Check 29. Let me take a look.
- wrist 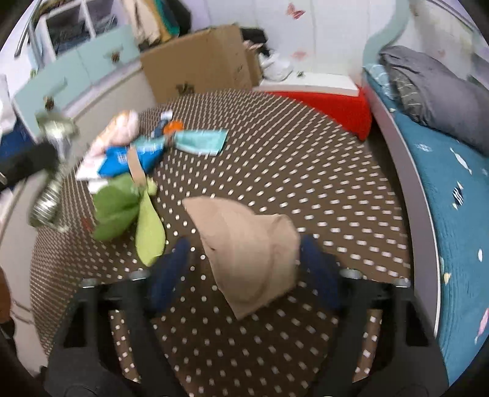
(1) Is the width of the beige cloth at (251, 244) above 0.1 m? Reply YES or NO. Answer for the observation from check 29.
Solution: NO
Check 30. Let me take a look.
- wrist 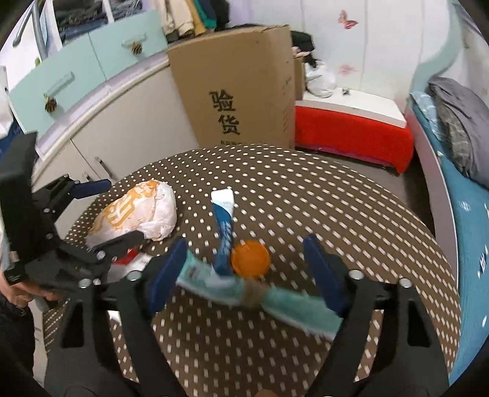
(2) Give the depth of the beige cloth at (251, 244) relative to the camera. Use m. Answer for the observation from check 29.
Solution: 0.113 m from the camera.
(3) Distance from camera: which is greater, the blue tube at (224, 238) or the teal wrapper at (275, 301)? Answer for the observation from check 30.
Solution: The blue tube is the farther one.
